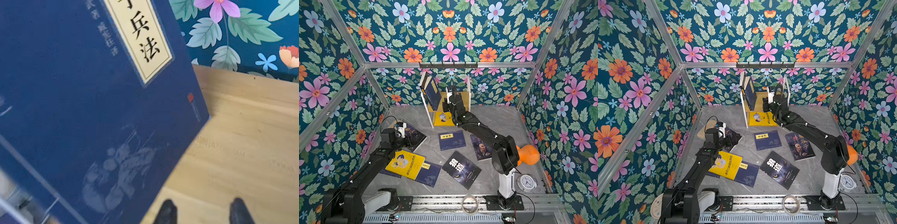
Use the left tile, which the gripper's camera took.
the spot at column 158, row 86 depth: 0.195 meters.
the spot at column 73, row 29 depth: 0.145 meters.
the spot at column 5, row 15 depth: 0.125 meters.
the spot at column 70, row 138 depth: 0.159 meters.
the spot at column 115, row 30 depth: 0.160 meters.
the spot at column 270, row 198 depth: 0.193 meters.
